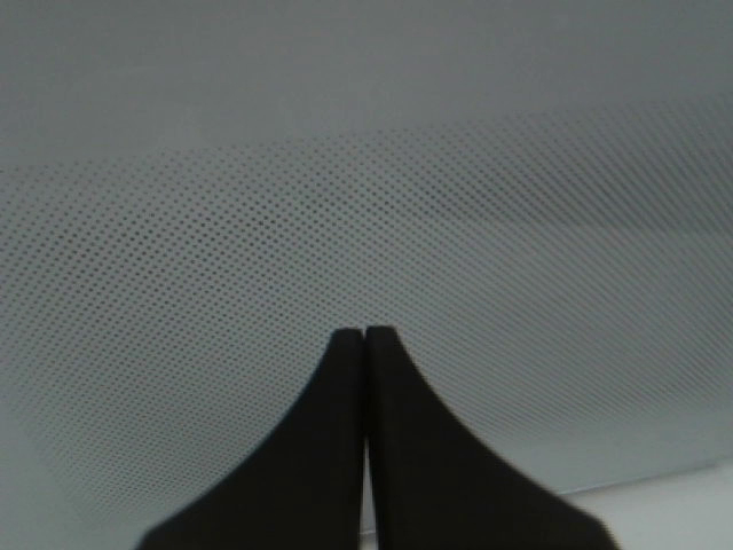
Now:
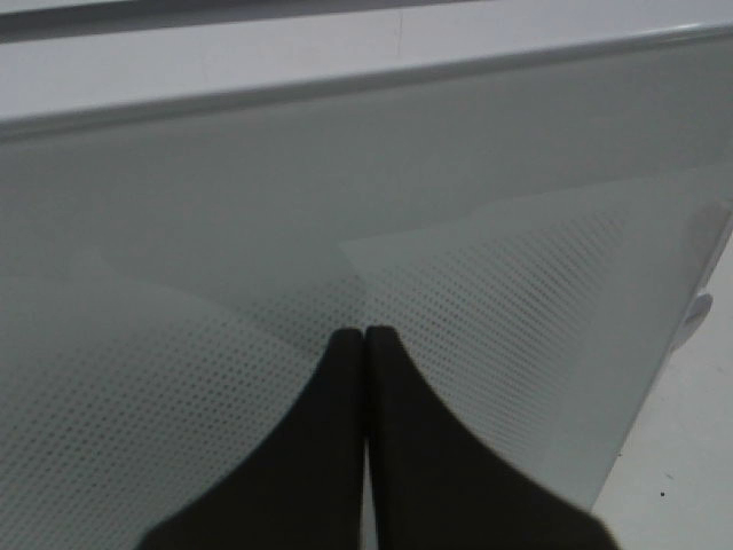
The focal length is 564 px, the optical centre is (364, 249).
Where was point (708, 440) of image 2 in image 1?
out of view
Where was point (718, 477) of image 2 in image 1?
out of view
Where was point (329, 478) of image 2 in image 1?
on the gripper
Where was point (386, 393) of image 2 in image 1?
on the gripper
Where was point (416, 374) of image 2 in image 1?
on the gripper
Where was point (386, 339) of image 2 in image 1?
on the gripper
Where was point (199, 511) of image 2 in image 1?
on the gripper
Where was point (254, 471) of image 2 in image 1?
on the gripper
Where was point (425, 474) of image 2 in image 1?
on the gripper
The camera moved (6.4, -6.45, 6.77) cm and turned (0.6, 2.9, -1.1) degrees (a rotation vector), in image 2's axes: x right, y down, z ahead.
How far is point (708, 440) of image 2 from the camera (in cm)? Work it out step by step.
Match in image 1: out of view, so can't triangulate
Estimated depth ≈ 33.6 cm
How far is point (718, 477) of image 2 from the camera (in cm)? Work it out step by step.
Match in image 1: out of view, so can't triangulate
Estimated depth ≈ 31.6 cm
